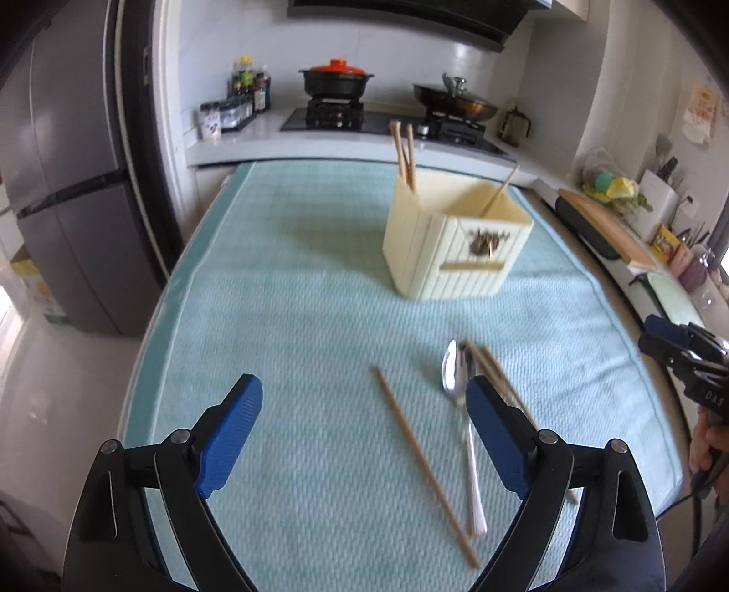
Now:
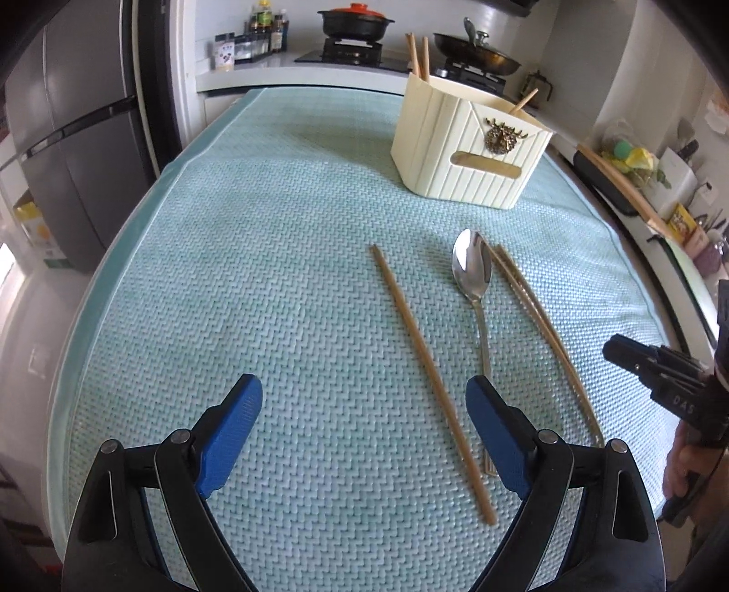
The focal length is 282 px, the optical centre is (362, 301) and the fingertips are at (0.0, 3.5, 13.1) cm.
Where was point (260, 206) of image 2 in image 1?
[272, 329]
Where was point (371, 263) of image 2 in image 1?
[375, 384]
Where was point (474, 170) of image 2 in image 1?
[460, 273]
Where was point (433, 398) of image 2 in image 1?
[428, 490]
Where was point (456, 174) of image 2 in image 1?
[443, 280]
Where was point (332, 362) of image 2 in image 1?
[353, 471]
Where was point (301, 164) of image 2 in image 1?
[302, 276]
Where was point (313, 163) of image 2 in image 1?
[313, 274]
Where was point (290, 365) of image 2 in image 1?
[321, 476]
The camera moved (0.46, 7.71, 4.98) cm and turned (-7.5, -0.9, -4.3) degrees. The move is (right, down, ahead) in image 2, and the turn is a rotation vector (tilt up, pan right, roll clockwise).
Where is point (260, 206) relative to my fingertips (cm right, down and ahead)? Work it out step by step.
Match in image 1: (272, 329)
Lens distortion: too large to triangulate
Depth ~ 25.3 cm
Right of the camera ~ -10.0 cm
Down from the camera ~ -9.3 cm
From the fingertips = (right, down, depth) - fingertips = (-10.0, -9.3, 25.3) - (0.0, 3.5, 13.1) = (-10.0, -12.8, 12.2) cm
Is that point where the fingertips would close? no
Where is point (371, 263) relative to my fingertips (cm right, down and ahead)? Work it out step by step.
Match in image 1: (375, 384)
Lens distortion: small
Corrected for the turn = (375, 384) rotated by (7.5, 0.9, 4.3) degrees = (374, 346)
Shift in y = 346 - 263 = 83 px
Pixels from centre = 346 - 301 = 45 px
Depth = (focal length * move down - pixels from centre * move ahead) / shift = (282 * 7.71 - 45 * 4.98) / 83 = (2174.22 - 224.1) / 83 = 1950.12 / 83 = 23.5 cm
Right of the camera = (x - centre x) * depth / focal length = (371 - 362) * 23.5 / 282 = 0.8 cm
Down from the camera = (y - centre y) * depth / focal length = (263 - 301) * 23.5 / 282 = -3.2 cm
From the fingertips = (right, down, depth) - fingertips = (0.8, -3.2, 23.5) - (0.0, 3.5, 13.1) = (0.8, -6.7, 10.4) cm
Is that point where the fingertips would close? no
